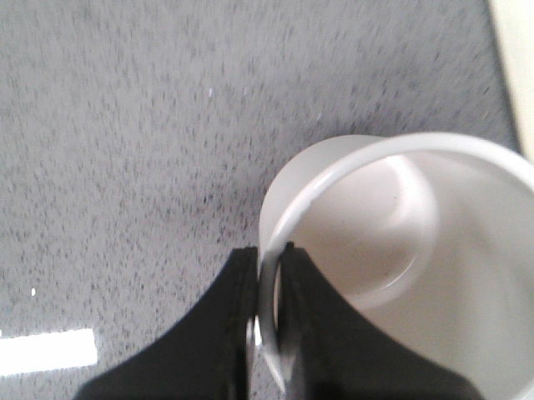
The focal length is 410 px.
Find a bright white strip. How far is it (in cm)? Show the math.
Pixel: (46, 352)
Edges: (45, 334), (49, 370)
Span in pixels = sqrt((49 - 45)^2 + (370 - 334)^2) = 36 px
Actual span ≈ 2.6 cm
Depth = focal length * actual span / span in pixels = 410 * 2.6 / 36 = 29.6 cm
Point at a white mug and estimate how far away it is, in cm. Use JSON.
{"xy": [400, 249], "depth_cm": 20.0}
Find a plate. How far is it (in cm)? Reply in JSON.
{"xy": [512, 67], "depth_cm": 24.2}
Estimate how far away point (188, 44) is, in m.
0.290
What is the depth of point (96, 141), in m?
0.298
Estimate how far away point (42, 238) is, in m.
0.299
